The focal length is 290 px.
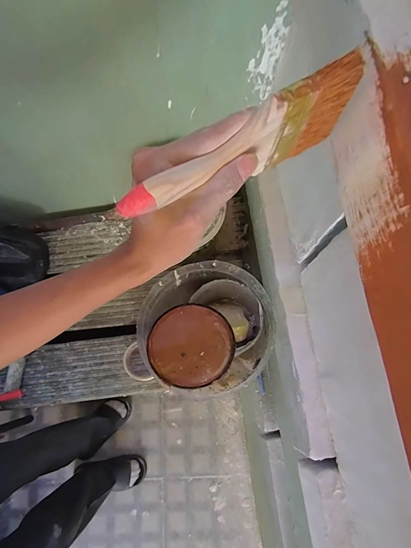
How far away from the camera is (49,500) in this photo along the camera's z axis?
2.215 feet

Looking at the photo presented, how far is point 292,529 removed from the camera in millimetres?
539

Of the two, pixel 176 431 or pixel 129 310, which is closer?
pixel 129 310

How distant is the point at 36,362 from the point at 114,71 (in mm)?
594

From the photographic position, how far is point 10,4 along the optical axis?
1.346 feet

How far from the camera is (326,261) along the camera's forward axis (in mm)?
371

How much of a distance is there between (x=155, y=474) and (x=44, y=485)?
1.373 feet

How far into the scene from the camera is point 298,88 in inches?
8.22

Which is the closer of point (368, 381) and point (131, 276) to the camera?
point (131, 276)

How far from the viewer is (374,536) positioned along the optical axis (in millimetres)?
289

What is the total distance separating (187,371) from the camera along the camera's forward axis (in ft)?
1.534

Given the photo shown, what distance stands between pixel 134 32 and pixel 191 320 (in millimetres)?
409

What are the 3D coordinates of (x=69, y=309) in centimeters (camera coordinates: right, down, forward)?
(-13.4, 3.9, 27.5)

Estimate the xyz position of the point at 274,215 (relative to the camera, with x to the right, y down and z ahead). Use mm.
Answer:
(109, -84, 493)

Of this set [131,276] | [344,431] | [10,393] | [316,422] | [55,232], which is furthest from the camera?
[55,232]

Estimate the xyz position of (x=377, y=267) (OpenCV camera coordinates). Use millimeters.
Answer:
(128, -1, 225)

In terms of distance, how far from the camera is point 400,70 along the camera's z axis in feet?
0.725

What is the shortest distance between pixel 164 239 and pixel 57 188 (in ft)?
1.770

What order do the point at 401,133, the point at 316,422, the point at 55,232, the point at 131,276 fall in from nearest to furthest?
the point at 401,133 → the point at 131,276 → the point at 316,422 → the point at 55,232

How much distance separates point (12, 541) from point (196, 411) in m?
0.676

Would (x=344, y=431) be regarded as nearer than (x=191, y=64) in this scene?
Yes

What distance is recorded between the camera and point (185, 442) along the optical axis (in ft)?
3.379

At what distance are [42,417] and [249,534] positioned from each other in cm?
88.6
